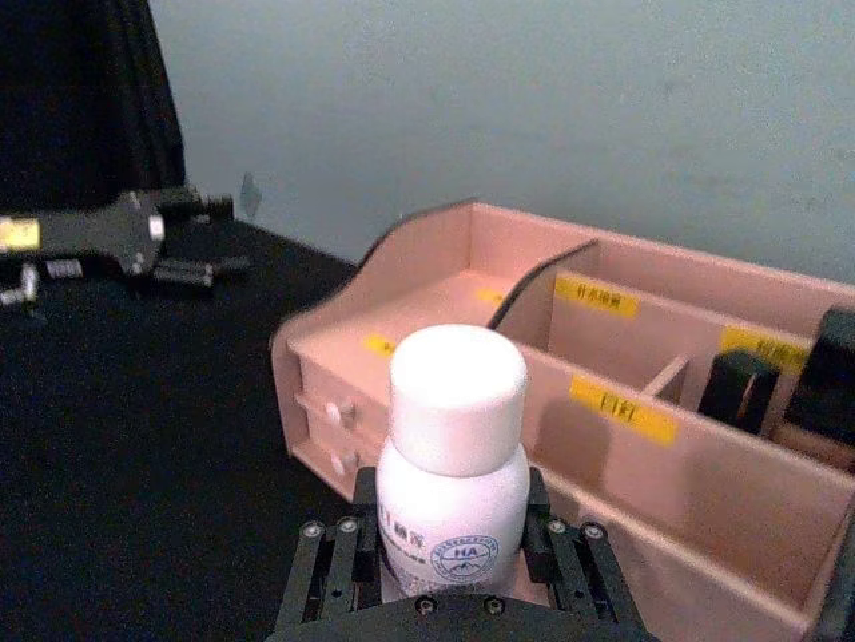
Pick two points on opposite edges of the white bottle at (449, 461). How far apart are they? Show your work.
Real size ≈ 3.8 cm
Edge pixels: (379, 463), (526, 459)
Apparent size = √((526 − 379)² + (463 − 459)²) = 147 px
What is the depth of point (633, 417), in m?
0.234
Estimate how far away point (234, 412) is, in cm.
39.4
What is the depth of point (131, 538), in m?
0.291
